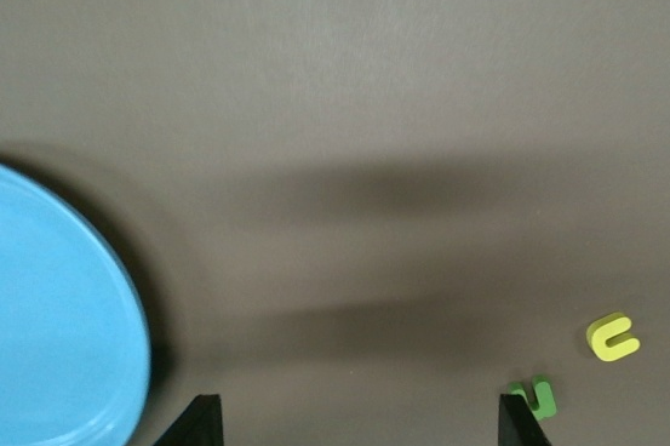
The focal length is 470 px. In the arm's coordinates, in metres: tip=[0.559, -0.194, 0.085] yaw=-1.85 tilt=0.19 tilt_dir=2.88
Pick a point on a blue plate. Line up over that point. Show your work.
Blue plate: at (74, 336)
Going straight down, the gripper lands at: (371, 295)
Error right in the picture ≈ -0.162 m
Error up in the picture ≈ -0.017 m
Picture right, in the arm's axes = (cos(yaw), sin(yaw)) = (cos(-1.85), sin(-1.85)) = (-0.276, -0.961)
Picture up, in the arm's axes = (-sin(yaw), cos(yaw)) = (0.961, -0.276)
Move = error right · picture right + error up · picture up = -0.162 · (-0.276, -0.961) + (-0.017) · (0.961, -0.276) = (0.028, 0.160) m
Target = tip + move = (0.559, -0.194) + (0.028, 0.160) = (0.587, -0.034) m
Length of the move = √(0.028² + 0.160²) = 0.162 m
Lined up before the move (within 0.02 m)? 0.162 ≥ 0.02, so no
